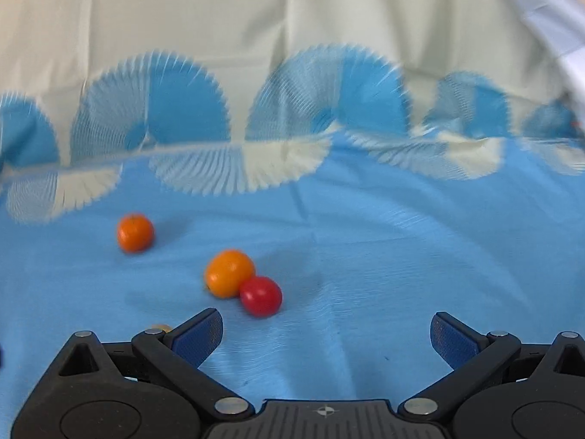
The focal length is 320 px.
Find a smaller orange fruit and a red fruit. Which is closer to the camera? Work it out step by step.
Smaller orange fruit: at (135, 229), depth ~ 25.6 cm
Red fruit: at (260, 293), depth ~ 21.5 cm
Comparison: 21.5 < 25.6
Closer: red fruit
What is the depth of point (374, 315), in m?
0.220
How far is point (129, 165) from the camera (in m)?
0.393
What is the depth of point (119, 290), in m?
0.226
